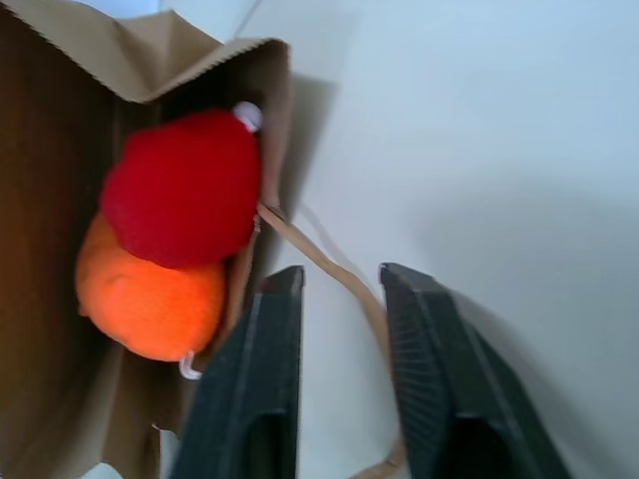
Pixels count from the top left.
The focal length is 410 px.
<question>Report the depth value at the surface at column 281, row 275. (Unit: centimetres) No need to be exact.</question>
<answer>About 9 cm.</answer>
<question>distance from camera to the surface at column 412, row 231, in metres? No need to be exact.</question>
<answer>0.12 m, roughly.</answer>
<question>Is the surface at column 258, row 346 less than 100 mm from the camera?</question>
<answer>Yes</answer>
